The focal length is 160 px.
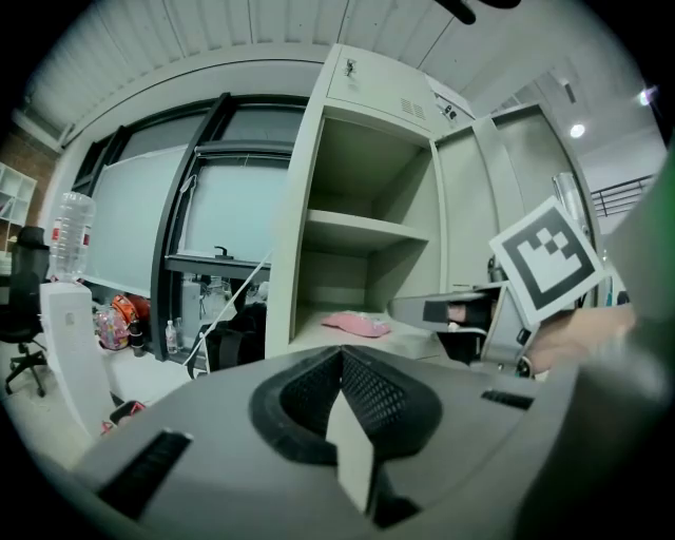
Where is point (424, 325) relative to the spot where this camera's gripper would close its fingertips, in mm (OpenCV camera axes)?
(73, 0, 25)

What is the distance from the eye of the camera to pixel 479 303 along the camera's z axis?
10.3 centimetres

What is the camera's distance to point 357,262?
2.101 ft

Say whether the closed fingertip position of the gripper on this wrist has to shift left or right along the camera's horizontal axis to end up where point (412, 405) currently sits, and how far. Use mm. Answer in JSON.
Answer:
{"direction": "right", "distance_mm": 21}

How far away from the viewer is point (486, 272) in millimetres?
190

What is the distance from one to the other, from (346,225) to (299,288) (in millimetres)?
385

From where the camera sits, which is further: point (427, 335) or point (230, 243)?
point (230, 243)

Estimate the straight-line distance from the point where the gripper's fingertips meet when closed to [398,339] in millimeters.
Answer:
176

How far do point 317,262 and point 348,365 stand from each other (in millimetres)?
527

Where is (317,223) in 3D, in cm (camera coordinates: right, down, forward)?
(-3.7, -8.2, 27.5)

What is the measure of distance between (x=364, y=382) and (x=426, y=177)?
411 millimetres

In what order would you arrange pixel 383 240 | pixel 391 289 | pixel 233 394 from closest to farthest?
pixel 233 394 < pixel 383 240 < pixel 391 289

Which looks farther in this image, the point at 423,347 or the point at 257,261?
the point at 257,261

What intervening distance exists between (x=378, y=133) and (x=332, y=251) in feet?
1.324

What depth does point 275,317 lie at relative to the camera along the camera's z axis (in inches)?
7.38

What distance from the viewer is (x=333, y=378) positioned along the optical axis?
0.311 feet

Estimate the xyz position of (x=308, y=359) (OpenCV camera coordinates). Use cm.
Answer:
(-1.8, 5.4, 8.7)

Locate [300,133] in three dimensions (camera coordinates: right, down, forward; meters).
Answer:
(-0.063, -0.220, 0.207)

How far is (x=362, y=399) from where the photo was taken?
80 mm

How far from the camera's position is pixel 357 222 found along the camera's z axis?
0.913ft

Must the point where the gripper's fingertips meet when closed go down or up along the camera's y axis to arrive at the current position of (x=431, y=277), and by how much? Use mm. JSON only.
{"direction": "up", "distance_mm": 35}

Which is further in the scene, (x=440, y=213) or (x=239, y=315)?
(x=239, y=315)

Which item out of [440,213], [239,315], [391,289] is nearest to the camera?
[440,213]

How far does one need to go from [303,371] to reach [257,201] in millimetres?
1085

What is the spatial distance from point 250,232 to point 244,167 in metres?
0.489

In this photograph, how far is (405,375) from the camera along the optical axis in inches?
2.60

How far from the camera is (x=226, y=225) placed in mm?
861
